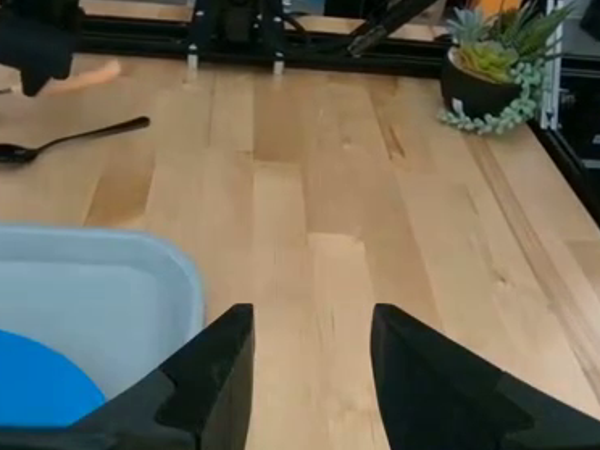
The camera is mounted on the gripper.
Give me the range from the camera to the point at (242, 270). 16.4 inches.
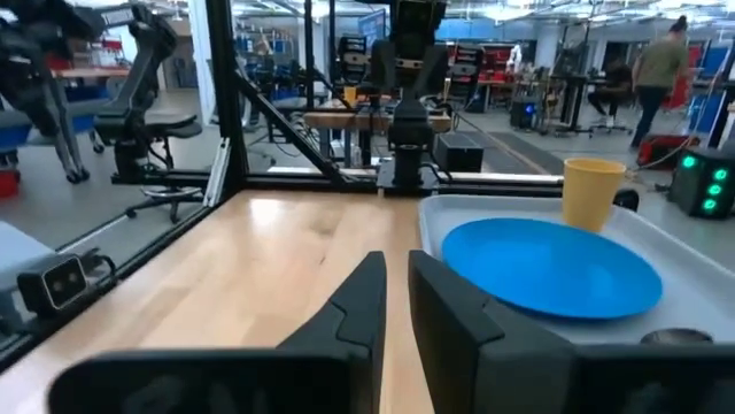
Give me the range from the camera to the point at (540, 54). 195.0 inches.
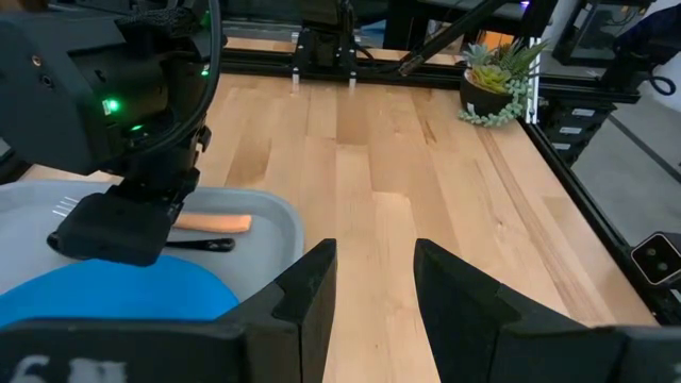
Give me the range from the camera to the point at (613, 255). 16.5 inches.
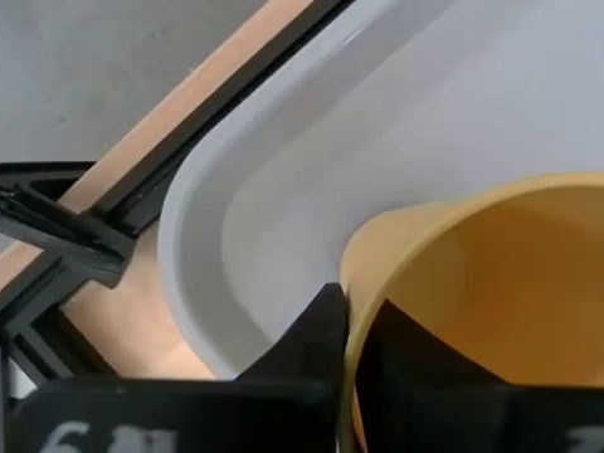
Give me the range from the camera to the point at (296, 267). 7.3 inches.
